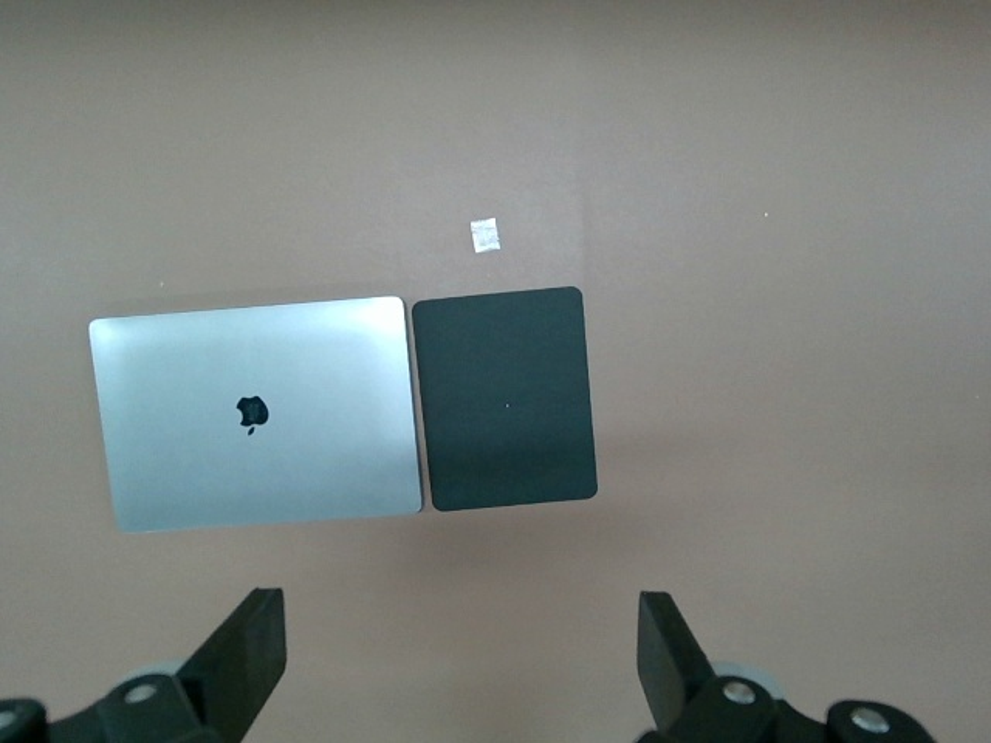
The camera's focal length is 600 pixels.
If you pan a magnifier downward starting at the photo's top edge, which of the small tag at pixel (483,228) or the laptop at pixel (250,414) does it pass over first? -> The small tag
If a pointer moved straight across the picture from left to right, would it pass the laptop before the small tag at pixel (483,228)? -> Yes
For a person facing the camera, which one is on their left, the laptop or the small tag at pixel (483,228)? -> The small tag
